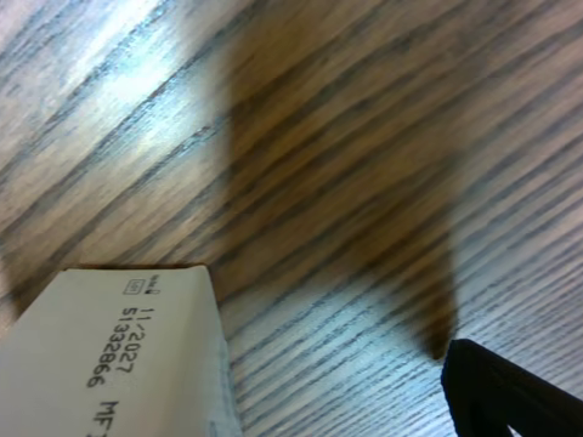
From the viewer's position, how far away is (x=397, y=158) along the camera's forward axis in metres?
0.08

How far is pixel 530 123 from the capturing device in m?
0.08

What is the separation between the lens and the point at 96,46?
0.07 meters

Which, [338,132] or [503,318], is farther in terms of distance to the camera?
[503,318]

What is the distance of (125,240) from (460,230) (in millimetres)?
73

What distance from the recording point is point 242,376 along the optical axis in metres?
0.10

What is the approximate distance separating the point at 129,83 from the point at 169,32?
0.039 ft

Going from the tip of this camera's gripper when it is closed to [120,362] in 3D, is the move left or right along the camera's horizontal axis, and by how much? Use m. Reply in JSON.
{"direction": "left", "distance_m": 0.018}

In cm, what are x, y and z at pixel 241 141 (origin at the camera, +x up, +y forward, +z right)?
(1.5, 7.7, -1.0)

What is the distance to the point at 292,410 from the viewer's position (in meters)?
0.11

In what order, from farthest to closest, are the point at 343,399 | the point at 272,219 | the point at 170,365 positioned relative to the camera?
1. the point at 343,399
2. the point at 272,219
3. the point at 170,365

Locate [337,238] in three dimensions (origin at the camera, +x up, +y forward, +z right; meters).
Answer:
(-0.004, 0.088, 0.010)

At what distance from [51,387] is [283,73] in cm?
6.6

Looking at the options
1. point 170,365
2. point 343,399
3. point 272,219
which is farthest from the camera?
point 343,399

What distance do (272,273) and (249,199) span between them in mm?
19

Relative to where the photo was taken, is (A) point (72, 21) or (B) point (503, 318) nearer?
(A) point (72, 21)

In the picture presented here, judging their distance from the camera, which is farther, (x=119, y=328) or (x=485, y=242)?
(x=485, y=242)

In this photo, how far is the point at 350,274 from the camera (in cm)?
9.2

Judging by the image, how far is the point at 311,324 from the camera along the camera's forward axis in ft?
0.32

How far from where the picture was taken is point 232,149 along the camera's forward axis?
0.08 m

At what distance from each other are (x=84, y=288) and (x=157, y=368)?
30mm

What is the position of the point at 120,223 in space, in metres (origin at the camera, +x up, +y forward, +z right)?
(-0.001, 0.081, -0.037)

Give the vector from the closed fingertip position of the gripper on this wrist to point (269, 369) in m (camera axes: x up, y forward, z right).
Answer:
(-0.004, 0.006, 0.004)

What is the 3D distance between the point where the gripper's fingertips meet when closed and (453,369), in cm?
4.7

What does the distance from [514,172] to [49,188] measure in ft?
0.32

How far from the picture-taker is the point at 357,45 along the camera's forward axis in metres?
0.07
